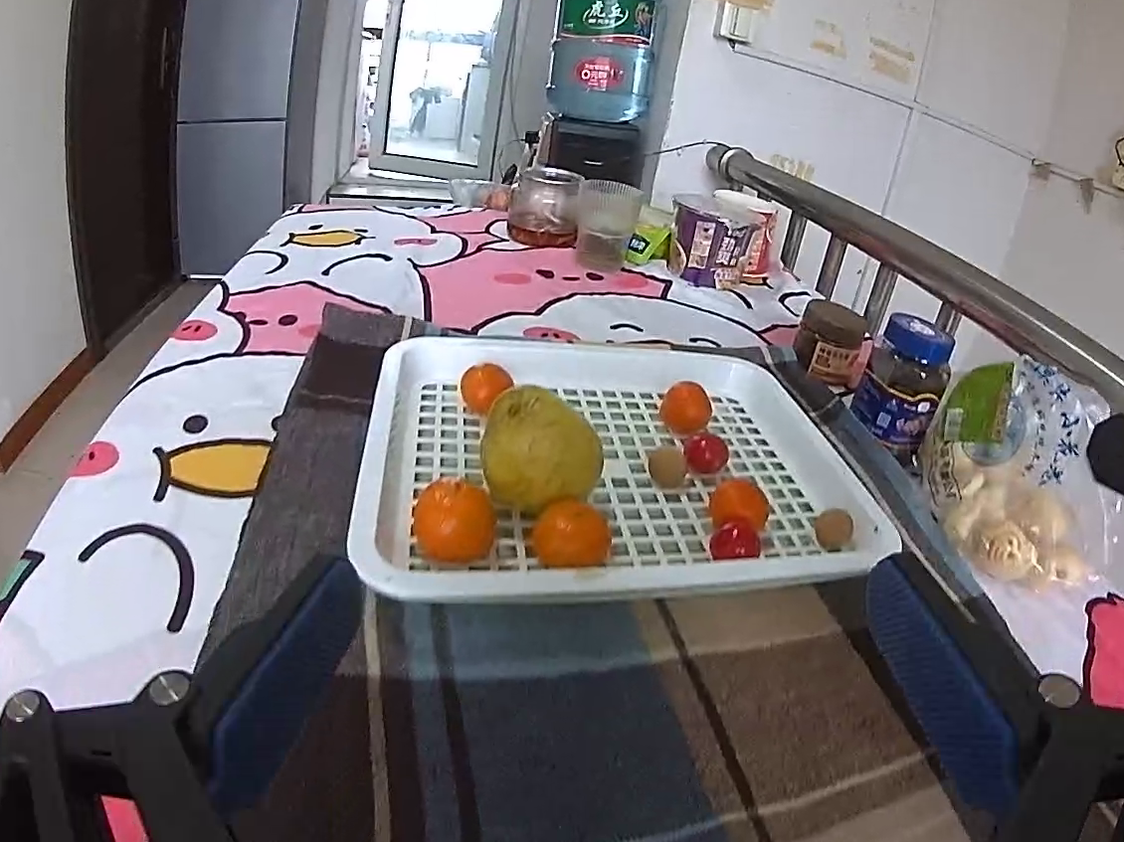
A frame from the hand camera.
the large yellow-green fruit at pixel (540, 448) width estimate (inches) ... 2.5
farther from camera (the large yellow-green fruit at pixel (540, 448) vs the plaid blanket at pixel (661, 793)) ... large yellow-green fruit
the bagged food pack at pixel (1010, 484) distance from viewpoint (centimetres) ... 38.4
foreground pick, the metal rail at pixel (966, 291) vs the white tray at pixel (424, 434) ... white tray
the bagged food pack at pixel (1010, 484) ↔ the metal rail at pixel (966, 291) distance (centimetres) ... 33.7
